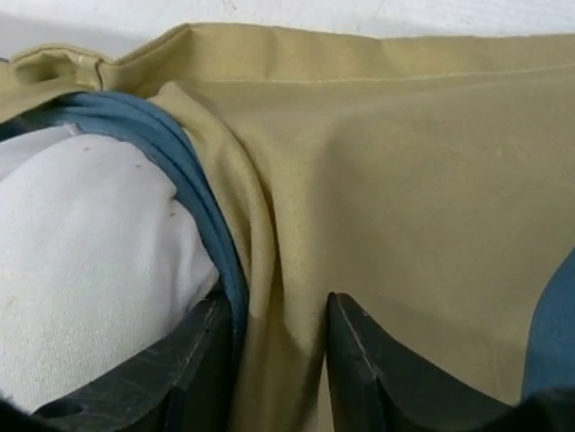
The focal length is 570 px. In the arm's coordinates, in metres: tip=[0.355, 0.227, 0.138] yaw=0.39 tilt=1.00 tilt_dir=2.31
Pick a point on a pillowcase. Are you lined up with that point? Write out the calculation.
Pillowcase: at (399, 152)
Going straight down, the gripper lands at: (263, 307)
Error right in the image: about 0.020 m
Error up in the image: about 0.049 m
Image right, in the arm's axes = (cos(yaw), sin(yaw)) = (cos(0.39), sin(0.39)) = (0.925, 0.380)
Image up, in the arm's axes = (-sin(yaw), cos(yaw)) = (-0.380, 0.925)
Move = error right * image right + error up * image up = 0.020 * (0.925, 0.380) + 0.049 * (-0.380, 0.925) = (0.000, 0.053) m
Goal = tip + move = (0.355, 0.227) + (0.000, 0.053) = (0.355, 0.280) m
Distance to move = sqrt(0.000^2 + 0.053^2) = 0.053 m
Lined up (within 0.02 m)? 0.053 >= 0.02, so no
